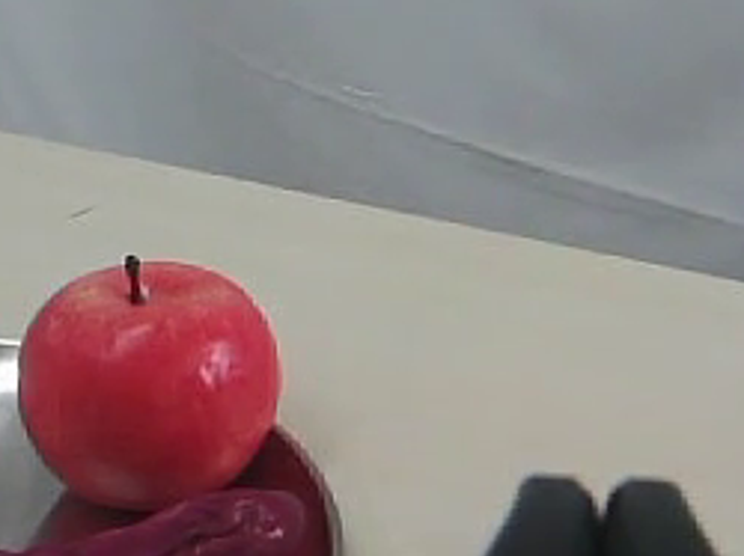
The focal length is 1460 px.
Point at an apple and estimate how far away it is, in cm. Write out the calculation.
Pixel: (147, 358)
Edge pixels: (23, 422), (275, 338)
Span in the image = √((275 - 23)² + (422 - 338)²) = 266 px
Actual span ≈ 8.3 cm
Depth = focal length × actual span / span in the image = 1460 × 8.3 / 266 = 45.6 cm
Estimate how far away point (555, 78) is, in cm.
105.5
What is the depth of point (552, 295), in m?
0.684
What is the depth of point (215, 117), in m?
1.116
